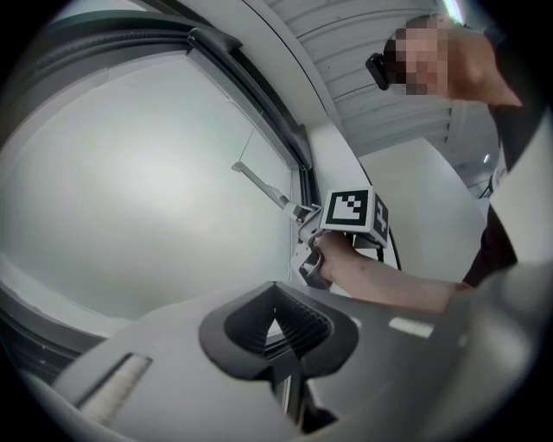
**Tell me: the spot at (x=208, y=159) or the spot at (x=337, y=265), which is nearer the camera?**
the spot at (x=337, y=265)

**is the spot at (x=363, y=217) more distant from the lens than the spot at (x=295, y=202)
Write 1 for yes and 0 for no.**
0

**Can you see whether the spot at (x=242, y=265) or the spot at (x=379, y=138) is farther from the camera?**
the spot at (x=379, y=138)

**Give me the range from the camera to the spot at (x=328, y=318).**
around 5.5 cm

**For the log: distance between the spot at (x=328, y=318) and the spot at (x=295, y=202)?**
around 54.3 cm

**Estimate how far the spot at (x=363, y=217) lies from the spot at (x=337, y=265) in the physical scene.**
around 7.4 cm

